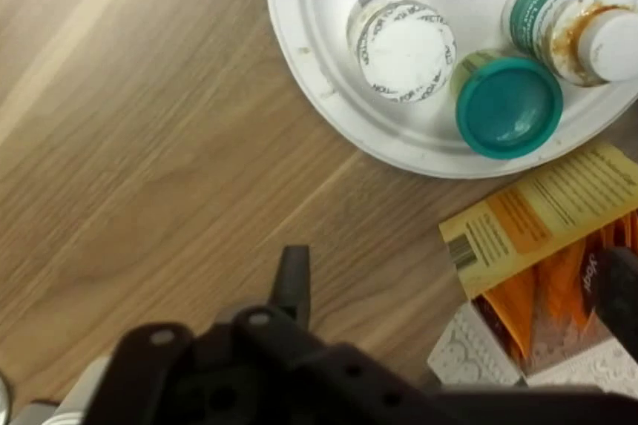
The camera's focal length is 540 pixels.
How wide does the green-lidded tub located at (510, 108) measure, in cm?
About 5.1 cm.
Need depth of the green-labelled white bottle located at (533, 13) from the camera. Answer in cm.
The camera is 25.1 cm from the green-labelled white bottle located at (533, 13).
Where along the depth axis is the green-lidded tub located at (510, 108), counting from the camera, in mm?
The depth is 265 mm.
